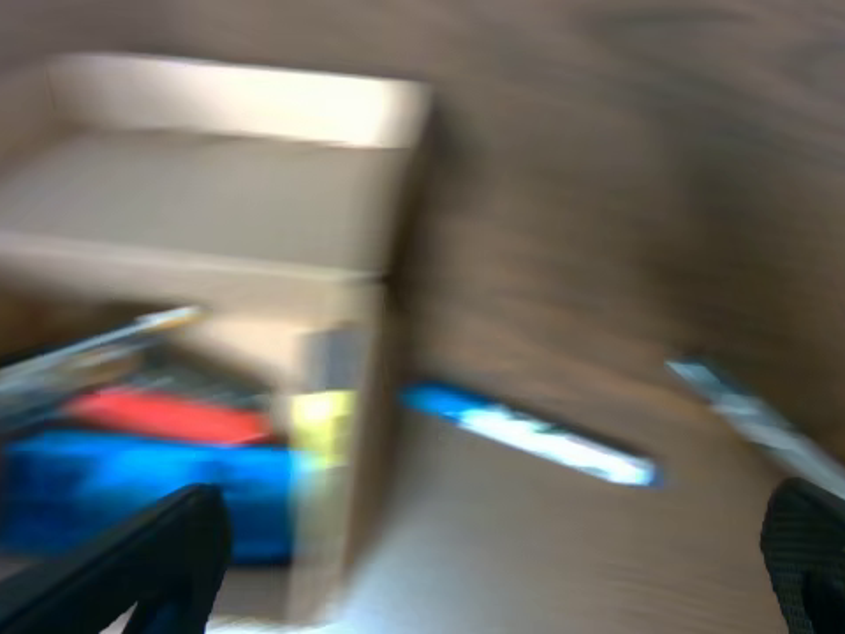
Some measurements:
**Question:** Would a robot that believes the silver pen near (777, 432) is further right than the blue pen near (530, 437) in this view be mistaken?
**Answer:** no

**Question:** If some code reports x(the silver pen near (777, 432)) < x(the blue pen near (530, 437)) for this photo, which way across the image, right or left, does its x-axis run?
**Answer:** left

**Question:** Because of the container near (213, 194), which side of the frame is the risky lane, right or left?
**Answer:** left

